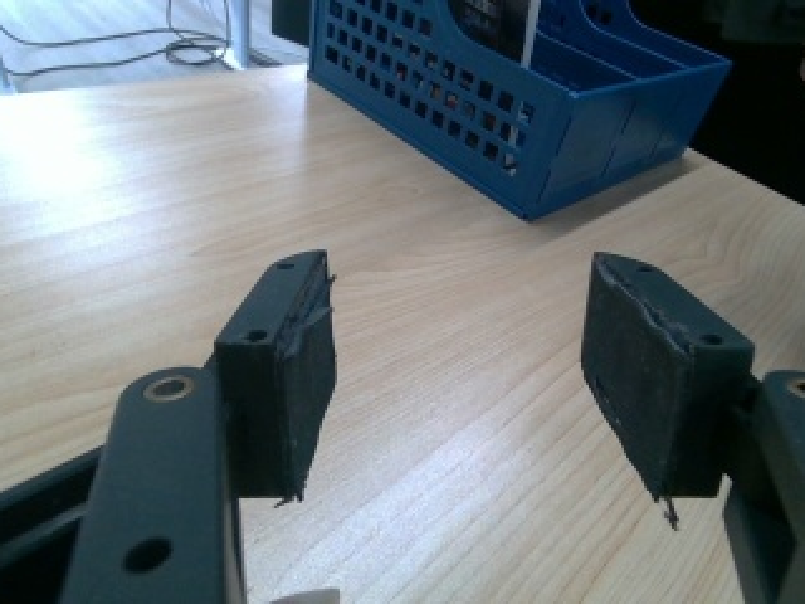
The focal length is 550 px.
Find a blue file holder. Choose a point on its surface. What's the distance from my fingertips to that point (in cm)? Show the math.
Where the fingertips would meet: at (473, 311), depth ~ 11.2 cm
Blue file holder: at (544, 132), depth ~ 33.6 cm
Forward = object depth - fingertip depth = 33.6 - 11.2 = 22.4 cm
Right of the fingertips ~ 6.4 cm
Down from the fingertips ~ -10.7 cm
Straight-line distance = sqrt(forward**2 + right**2 + down**2) = sqrt(22.4**2 + 6.4**2 + (-10.7)**2) = 25.6 cm
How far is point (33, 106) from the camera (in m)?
0.355
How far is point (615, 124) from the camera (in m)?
0.372
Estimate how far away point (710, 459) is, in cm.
8.0
